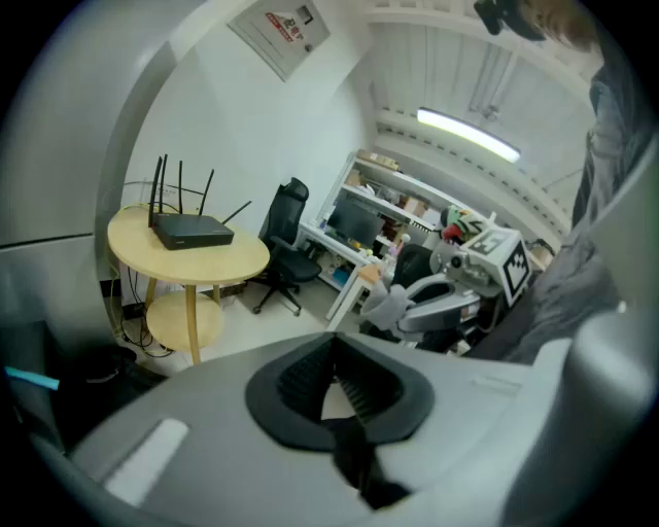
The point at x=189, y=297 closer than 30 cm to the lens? No
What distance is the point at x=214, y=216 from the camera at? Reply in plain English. That's 73 cm.
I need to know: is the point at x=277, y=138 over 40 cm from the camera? Yes
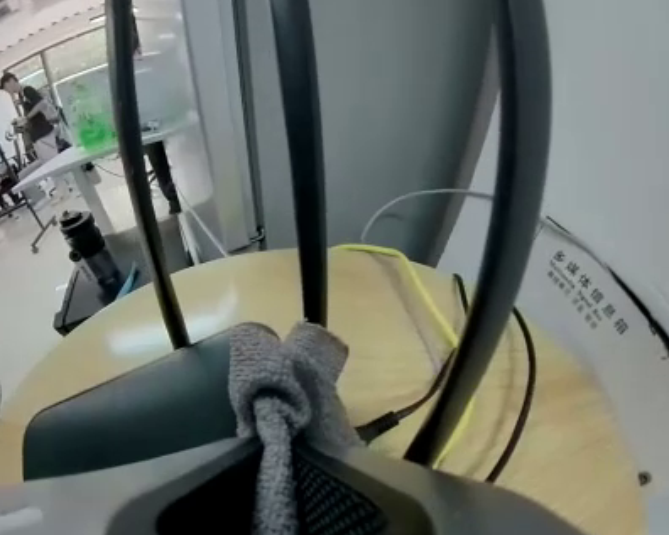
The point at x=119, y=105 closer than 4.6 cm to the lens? No
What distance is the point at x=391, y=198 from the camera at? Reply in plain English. That's 50 cm.
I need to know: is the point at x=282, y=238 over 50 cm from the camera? No
